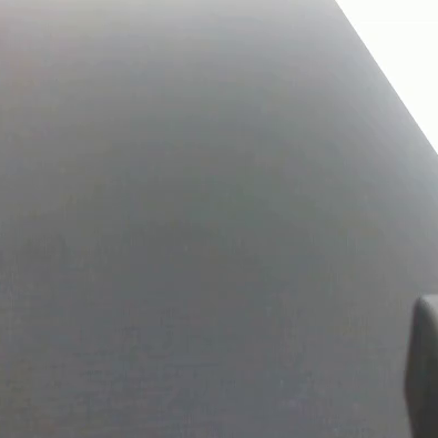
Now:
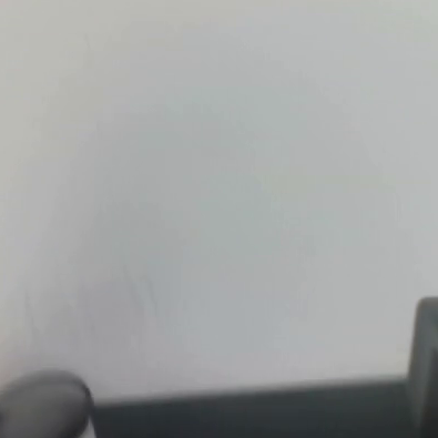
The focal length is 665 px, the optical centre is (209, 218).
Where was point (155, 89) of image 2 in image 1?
out of view
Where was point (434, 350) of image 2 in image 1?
on the gripper
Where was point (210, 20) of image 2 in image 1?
out of view
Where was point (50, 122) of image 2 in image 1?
out of view
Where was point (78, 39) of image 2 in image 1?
out of view
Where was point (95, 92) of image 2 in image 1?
out of view
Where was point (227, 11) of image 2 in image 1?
out of view
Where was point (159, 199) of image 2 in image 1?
out of view
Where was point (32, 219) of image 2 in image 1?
out of view
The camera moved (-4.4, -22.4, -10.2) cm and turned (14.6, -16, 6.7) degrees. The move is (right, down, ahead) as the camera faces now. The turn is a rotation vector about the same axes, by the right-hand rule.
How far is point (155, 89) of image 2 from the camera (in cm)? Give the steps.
In image 1: out of view, so can't triangulate
Estimated depth: about 53.7 cm
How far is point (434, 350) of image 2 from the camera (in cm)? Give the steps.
In image 1: it moves with the camera, so can't triangulate
Estimated depth: about 11.1 cm
